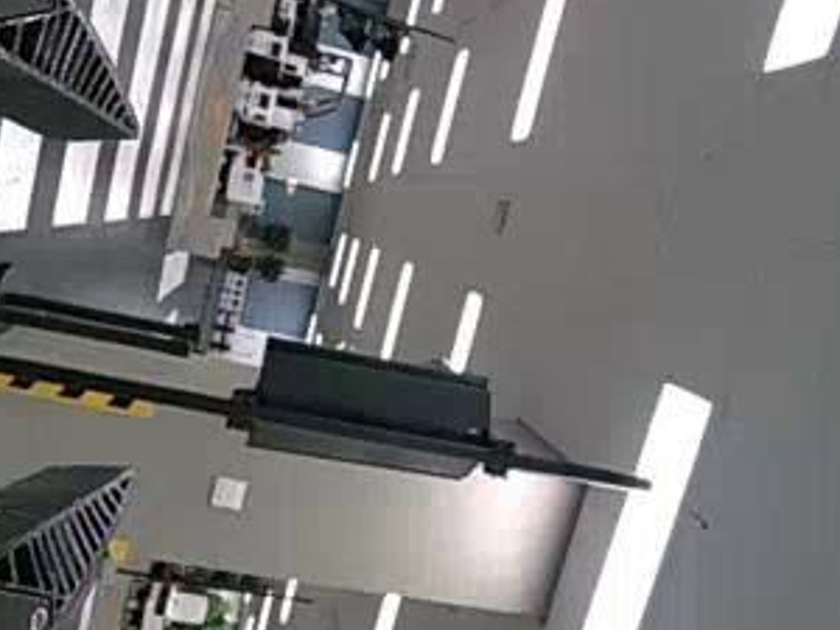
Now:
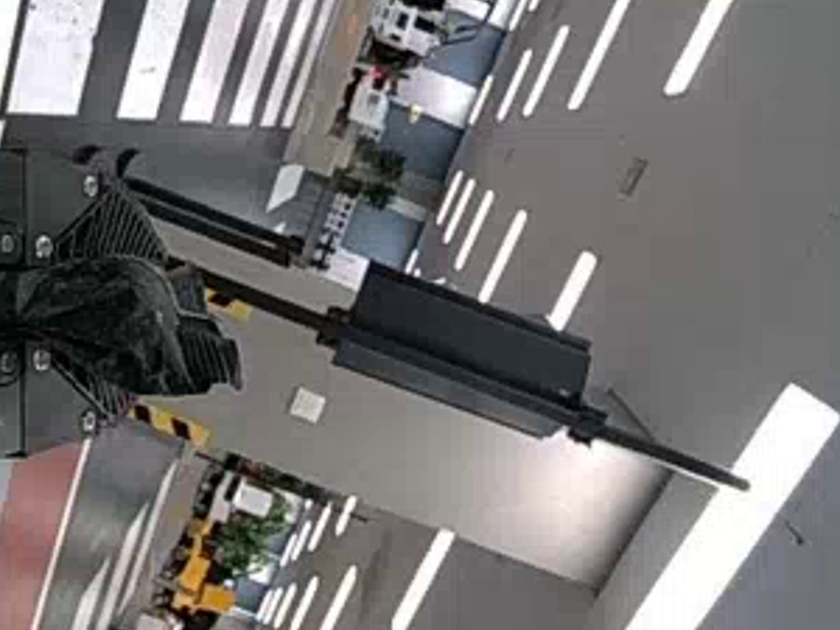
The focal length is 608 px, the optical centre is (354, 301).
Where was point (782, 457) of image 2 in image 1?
[673, 451]
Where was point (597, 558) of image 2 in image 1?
[537, 587]
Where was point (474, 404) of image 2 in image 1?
[392, 459]
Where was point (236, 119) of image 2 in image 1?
[112, 215]
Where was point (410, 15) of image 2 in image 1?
[271, 95]
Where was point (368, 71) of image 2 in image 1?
[239, 151]
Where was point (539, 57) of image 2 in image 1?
[397, 119]
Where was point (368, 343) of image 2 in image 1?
[279, 419]
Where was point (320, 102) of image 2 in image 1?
[196, 187]
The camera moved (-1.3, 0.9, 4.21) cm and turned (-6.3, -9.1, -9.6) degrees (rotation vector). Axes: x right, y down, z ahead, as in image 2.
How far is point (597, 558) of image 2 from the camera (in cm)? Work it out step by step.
In image 1: (537, 587)
Lens distortion: small
With the camera's turn undone = (537, 587) rotated by (6.3, 9.1, 9.6) degrees = (590, 557)
Shift in x = 590 - 597 = -7 px, too small to triangulate
Depth ~ 259.6 cm
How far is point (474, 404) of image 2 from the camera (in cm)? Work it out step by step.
In image 1: (392, 459)
Lens distortion: small
With the camera's turn undone = (392, 459) rotated by (6.3, 9.1, 9.6) degrees = (467, 404)
Shift in x = 467 - 474 = -7 px, too small to triangulate
Depth ~ 178.5 cm
